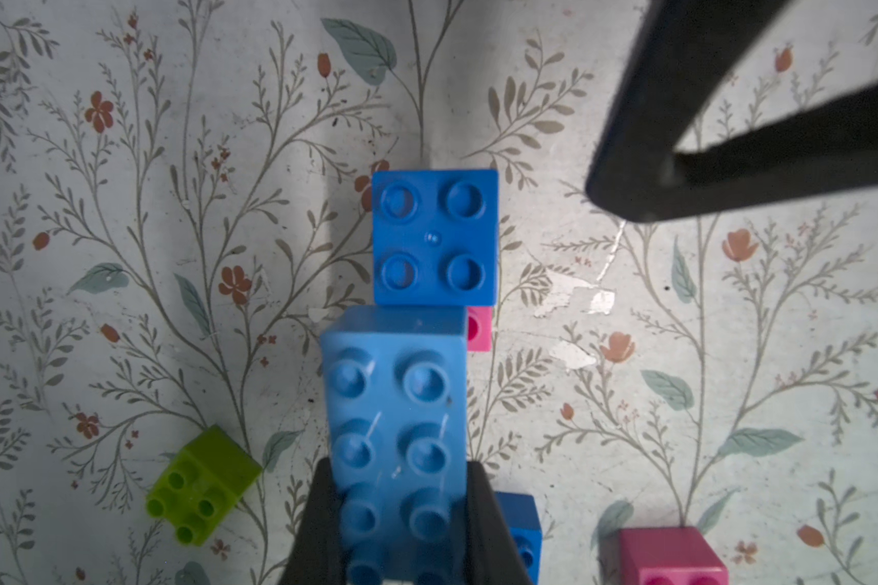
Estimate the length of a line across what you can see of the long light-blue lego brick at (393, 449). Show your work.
Physical size ≈ 2.9 cm
Endpoints: (331, 449), (465, 449)
Apparent size = 465 − 331 = 134 px
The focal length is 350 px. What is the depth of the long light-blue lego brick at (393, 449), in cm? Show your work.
Distance = focal length × physical size / apparent size = 350 × 2.9 / 134 = 7.6 cm
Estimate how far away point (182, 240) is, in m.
0.15
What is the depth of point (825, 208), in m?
0.13
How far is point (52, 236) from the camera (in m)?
0.16
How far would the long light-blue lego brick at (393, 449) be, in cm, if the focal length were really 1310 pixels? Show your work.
Distance = focal length × physical size / apparent size = 1310 × 2.9 / 134 = 28.4 cm
